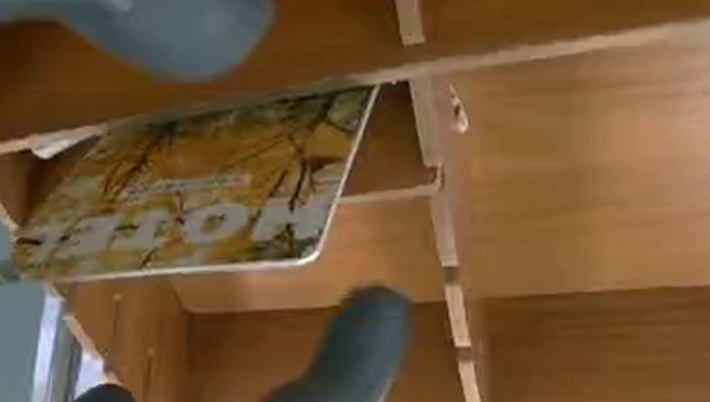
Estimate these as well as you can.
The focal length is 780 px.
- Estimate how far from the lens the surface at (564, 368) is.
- 233 mm
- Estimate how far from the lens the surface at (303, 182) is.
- 119 mm
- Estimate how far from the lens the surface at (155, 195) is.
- 127 mm
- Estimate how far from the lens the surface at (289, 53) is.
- 145 mm
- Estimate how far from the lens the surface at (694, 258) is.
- 231 mm
